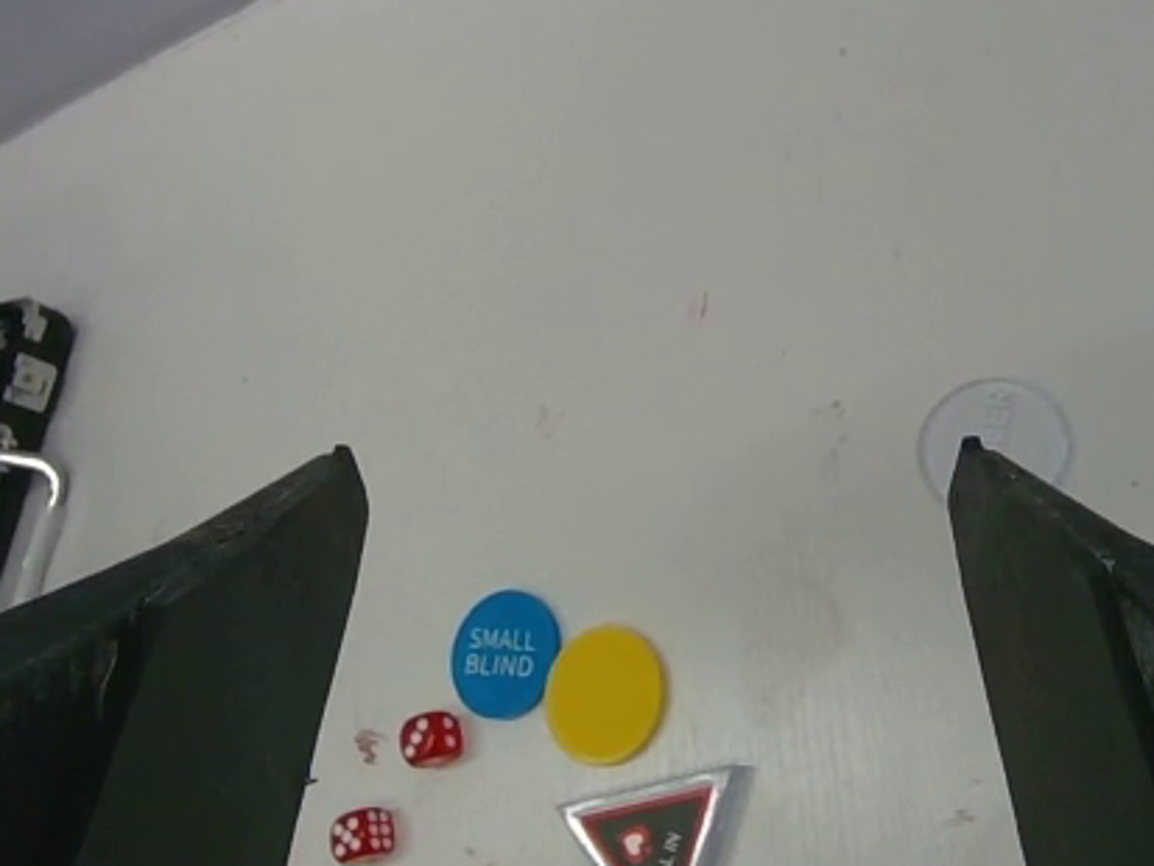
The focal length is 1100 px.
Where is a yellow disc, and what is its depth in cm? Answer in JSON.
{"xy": [610, 683], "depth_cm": 40.7}
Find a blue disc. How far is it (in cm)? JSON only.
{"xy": [509, 635], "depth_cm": 43.5}
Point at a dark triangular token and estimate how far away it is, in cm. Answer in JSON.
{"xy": [652, 842], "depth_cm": 37.2}
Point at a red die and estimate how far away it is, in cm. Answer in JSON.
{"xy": [428, 733], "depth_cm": 43.0}
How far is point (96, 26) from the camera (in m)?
0.73
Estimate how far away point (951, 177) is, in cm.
42.8
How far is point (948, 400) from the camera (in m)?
0.39
